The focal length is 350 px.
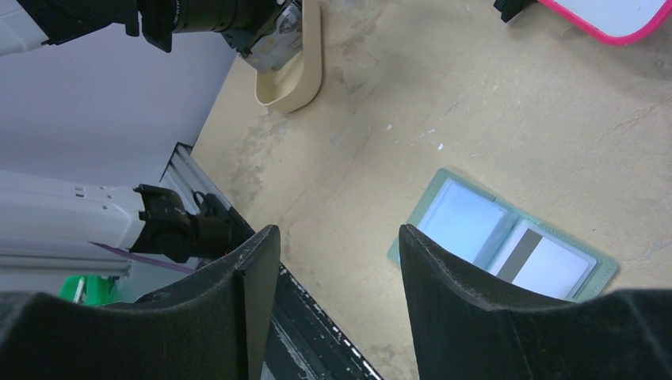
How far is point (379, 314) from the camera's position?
36.2 centimetres

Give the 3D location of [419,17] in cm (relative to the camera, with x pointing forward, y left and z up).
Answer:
(40.4, -9.1, 21.0)

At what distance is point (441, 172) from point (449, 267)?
9.84 inches

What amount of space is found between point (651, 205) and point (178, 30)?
396mm

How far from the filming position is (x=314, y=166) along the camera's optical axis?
0.464 m

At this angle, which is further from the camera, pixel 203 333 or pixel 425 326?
pixel 425 326

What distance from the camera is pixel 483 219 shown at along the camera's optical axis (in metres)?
0.303

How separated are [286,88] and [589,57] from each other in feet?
1.261

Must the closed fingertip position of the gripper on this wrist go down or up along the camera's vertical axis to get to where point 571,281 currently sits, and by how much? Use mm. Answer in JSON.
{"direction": "down", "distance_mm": 50}

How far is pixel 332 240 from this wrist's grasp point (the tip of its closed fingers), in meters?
0.275

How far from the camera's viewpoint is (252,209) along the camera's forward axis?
0.531m

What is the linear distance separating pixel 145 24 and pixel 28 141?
17.64 inches

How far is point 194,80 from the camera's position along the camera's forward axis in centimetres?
68.1

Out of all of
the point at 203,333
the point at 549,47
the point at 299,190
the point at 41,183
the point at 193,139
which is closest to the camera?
the point at 203,333

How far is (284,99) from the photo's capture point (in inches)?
18.54

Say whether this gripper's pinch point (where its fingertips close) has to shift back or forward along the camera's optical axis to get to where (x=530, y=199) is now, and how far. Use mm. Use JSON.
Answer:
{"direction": "forward", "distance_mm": 143}

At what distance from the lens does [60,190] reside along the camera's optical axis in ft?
1.188

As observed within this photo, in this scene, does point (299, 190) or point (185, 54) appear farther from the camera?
point (185, 54)

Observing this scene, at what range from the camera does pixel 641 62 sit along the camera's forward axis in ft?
0.865

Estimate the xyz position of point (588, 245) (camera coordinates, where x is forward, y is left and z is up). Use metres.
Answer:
(0.262, -0.189, -0.038)

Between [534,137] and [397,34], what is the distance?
0.214 metres

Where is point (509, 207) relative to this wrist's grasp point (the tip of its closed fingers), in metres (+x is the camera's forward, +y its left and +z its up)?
(0.152, -0.149, 0.005)

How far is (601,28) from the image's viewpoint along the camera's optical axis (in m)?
0.245

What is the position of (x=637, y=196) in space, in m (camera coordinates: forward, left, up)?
(0.250, -0.217, -0.001)

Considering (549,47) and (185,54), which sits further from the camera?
(185,54)

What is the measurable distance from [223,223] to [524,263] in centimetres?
41.1

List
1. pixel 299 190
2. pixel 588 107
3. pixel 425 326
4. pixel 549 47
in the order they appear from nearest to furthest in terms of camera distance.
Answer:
pixel 425 326 → pixel 588 107 → pixel 549 47 → pixel 299 190
